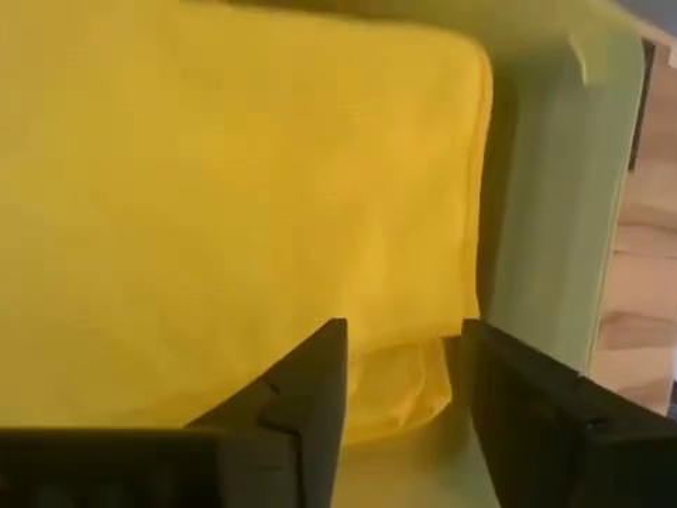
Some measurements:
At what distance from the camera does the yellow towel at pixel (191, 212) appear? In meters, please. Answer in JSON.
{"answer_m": 0.145}

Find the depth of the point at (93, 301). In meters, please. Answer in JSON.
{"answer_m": 0.139}

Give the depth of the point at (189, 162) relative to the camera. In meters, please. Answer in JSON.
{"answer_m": 0.144}

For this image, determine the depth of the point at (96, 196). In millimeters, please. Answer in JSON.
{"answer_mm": 138}

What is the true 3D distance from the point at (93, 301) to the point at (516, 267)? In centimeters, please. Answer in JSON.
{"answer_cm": 15.6}

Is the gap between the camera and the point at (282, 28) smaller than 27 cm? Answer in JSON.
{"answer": true}

